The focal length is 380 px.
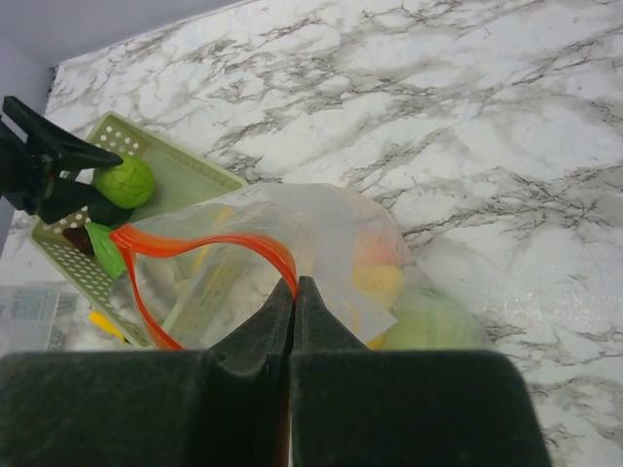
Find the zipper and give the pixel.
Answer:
(186, 244)

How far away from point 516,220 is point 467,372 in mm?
386

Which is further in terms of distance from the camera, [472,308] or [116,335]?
[116,335]

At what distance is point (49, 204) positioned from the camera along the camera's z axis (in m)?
0.430

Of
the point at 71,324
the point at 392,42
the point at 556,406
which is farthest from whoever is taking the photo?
the point at 71,324

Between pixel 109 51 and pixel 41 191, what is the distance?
1.502 ft

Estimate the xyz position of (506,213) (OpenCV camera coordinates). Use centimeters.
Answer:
(19.1, -2.2, 37.6)

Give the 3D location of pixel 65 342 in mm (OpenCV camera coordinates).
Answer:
(-359, 155, 547)

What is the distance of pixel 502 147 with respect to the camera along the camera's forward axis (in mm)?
396

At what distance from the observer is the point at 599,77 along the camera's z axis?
38.0cm

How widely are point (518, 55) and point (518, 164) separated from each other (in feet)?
0.434

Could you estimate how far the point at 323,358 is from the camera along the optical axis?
0.034 metres

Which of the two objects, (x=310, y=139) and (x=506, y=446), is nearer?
(x=506, y=446)

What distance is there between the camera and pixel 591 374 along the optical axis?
315 millimetres

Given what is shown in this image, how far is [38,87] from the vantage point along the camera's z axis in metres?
0.795

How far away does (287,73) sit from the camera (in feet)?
1.756

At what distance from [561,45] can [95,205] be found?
1.948ft

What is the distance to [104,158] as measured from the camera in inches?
17.23
